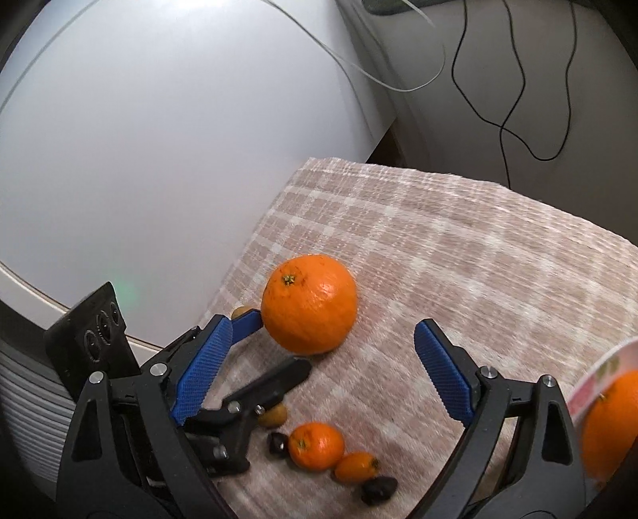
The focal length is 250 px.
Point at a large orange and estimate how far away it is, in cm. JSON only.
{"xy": [309, 302], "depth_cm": 15.5}
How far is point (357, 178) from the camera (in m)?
0.26
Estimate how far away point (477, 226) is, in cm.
16.6
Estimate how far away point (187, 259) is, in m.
0.28
